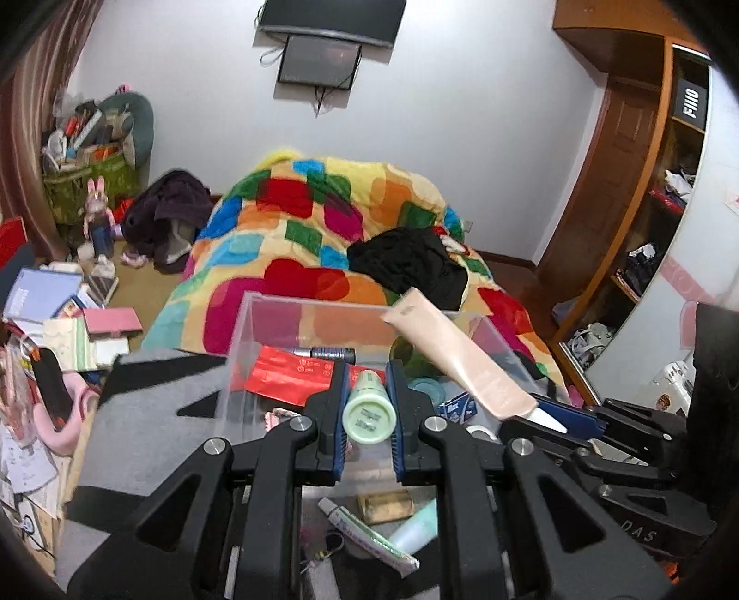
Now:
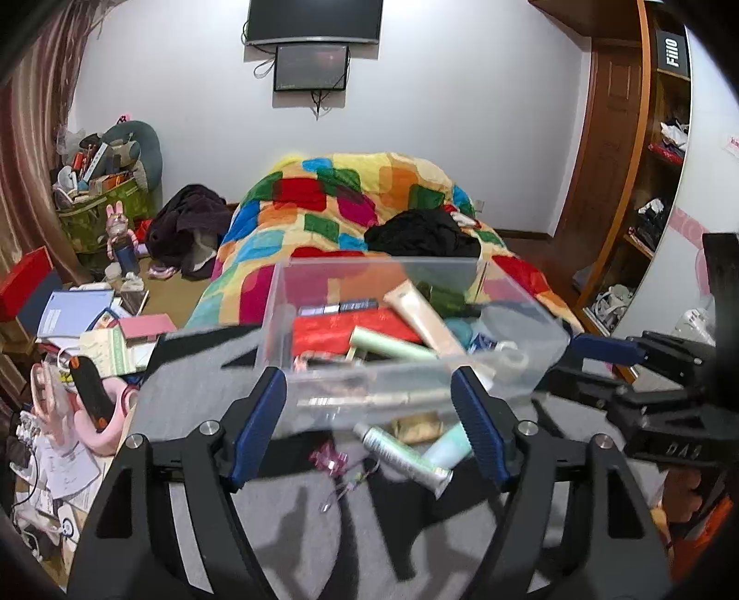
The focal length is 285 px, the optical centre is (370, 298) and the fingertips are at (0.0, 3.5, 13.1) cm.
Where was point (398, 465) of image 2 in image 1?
[364, 546]
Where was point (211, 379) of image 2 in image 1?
[167, 423]
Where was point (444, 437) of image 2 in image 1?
[414, 518]
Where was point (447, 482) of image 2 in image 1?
[414, 568]
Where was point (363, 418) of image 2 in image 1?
[329, 491]
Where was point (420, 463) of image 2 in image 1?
[388, 547]
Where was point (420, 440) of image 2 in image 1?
[389, 519]
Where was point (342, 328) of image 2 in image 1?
[312, 373]
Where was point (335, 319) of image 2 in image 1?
[305, 361]
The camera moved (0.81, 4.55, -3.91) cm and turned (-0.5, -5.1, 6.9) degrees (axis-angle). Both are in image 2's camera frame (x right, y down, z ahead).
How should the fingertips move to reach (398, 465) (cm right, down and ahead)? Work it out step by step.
Match in image 1: (364, 546)
Lens distortion: too large to triangulate
Depth by eye: about 17.7 cm
Right of the camera: about 2.0 cm
Down from the camera: about 11.9 cm
From the fingertips = (right, down, depth) - fingertips = (2.0, 11.9, 17.7) - (0.0, 3.5, 13.1) = (2.0, 8.4, 4.6) cm
Is that point where the fingertips would close? no
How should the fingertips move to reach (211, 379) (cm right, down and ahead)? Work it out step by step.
Match in image 1: (167, 423)
Lens distortion: too large to triangulate
Depth by eye: about 22.3 cm
Right of the camera: about -14.5 cm
Down from the camera: about 7.4 cm
From the fingertips = (right, down, depth) - fingertips = (-14.5, 7.4, 22.3) - (0.0, 3.5, 13.1) = (-14.5, 3.9, 9.2) cm
Is that point where the fingertips would close? no
